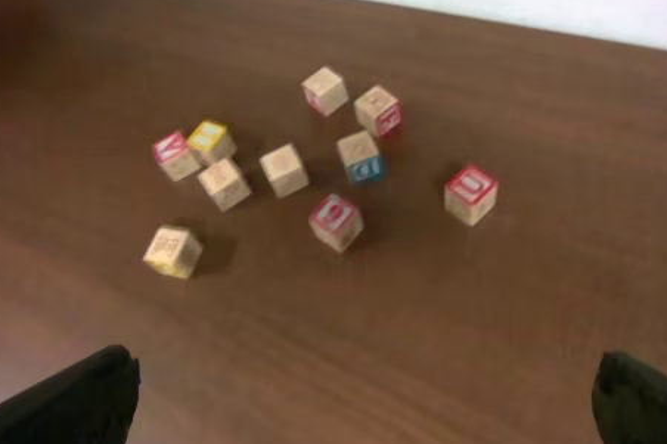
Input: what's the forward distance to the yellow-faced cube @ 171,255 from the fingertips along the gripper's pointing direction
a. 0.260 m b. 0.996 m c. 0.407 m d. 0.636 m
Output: a
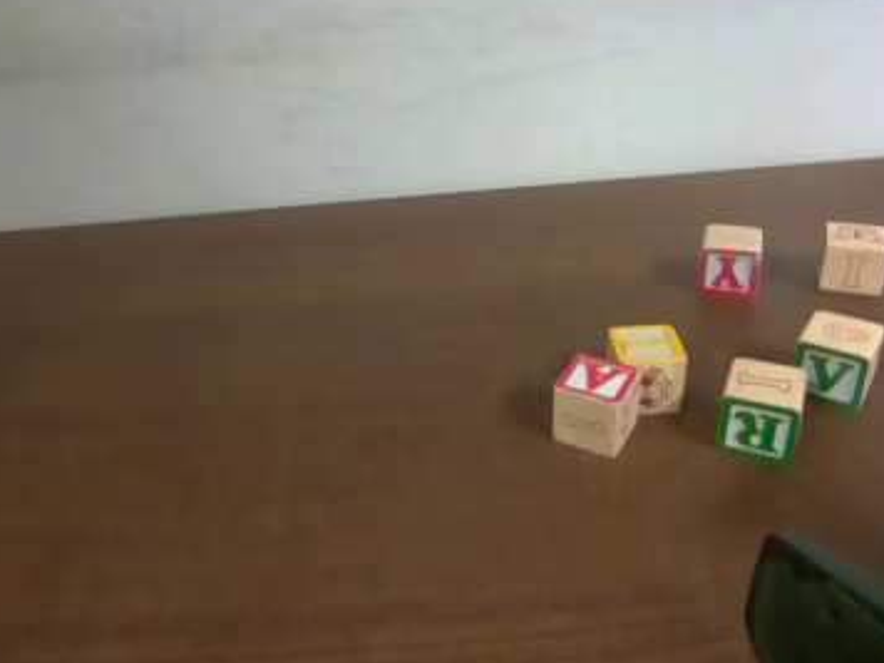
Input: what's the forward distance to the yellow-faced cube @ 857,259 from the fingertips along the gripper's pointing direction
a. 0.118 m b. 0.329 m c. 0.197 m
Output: b
